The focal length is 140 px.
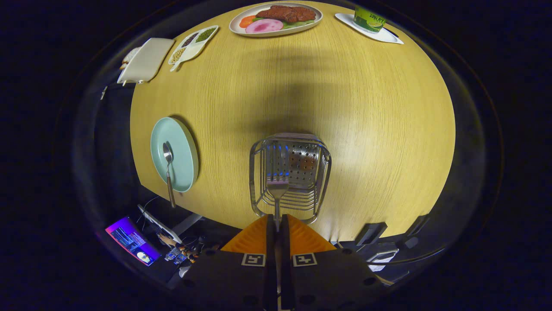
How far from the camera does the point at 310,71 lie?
187 mm

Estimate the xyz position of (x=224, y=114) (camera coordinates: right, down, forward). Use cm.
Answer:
(-10.6, -10.2, 24.0)

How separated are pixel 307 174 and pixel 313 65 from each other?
0.702 feet

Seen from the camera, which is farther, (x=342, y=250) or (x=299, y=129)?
(x=299, y=129)

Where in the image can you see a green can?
(369, 19)

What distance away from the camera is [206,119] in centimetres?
25.0

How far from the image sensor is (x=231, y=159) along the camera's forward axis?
10.38 inches

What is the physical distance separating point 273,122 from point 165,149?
1.009ft

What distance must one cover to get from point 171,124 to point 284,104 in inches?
10.92

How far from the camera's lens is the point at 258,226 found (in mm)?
114

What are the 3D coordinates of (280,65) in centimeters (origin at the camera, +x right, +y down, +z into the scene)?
(0.1, -19.1, 19.2)

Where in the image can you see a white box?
(145, 60)

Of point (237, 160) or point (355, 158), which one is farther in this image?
point (237, 160)

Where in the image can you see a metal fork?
[277,188]

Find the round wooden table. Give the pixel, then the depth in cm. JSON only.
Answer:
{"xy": [366, 129], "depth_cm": 19.6}

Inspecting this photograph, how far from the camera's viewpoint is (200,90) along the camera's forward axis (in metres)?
0.234

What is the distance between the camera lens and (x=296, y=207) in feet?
0.866

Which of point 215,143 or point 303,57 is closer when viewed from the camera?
point 303,57

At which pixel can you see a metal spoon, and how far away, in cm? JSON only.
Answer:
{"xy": [168, 168], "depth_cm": 30.1}

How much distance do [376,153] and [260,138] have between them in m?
0.205

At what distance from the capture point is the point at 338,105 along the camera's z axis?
19.6 centimetres

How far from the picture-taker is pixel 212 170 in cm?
28.3

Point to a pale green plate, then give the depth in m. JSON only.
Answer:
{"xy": [181, 149], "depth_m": 0.282}
